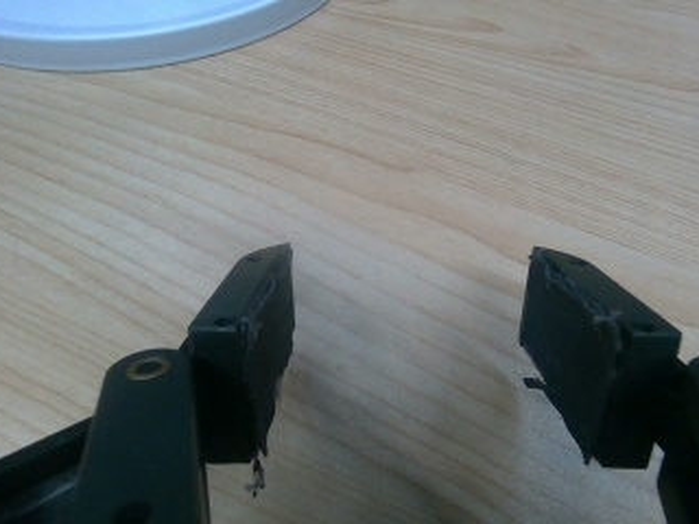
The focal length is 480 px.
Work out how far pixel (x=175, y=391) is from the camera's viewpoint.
6.2 centimeters
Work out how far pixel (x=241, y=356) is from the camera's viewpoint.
6.9 centimeters
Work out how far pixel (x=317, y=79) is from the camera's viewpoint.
17.4 centimeters
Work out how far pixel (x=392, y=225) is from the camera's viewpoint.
13.8 centimeters
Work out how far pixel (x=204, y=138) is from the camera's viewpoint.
15.6 centimeters
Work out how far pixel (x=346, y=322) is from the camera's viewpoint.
12.0 centimeters
